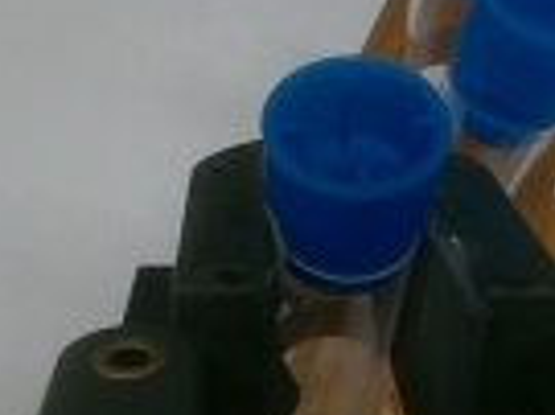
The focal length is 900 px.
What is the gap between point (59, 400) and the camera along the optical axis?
0.066m

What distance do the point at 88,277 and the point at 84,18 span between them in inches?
3.77

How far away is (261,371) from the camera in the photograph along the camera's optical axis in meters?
0.078

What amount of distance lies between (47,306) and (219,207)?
0.132 metres

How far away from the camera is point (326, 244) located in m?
0.083

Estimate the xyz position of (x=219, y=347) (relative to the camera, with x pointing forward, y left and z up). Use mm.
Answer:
(77, 5, -12)

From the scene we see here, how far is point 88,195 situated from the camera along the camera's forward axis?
22.9 centimetres

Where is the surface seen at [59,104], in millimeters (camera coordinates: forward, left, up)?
(248, 61, 29)

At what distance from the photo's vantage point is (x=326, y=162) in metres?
0.082

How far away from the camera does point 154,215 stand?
0.227m

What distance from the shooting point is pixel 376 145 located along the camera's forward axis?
0.270 ft

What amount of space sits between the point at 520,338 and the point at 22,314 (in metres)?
0.154

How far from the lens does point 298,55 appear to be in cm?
26.8

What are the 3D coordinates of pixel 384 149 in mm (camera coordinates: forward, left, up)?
(82, -10, 5)

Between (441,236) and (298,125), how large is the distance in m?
0.017

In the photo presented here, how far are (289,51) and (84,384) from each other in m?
0.210

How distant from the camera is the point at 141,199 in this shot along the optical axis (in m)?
0.230
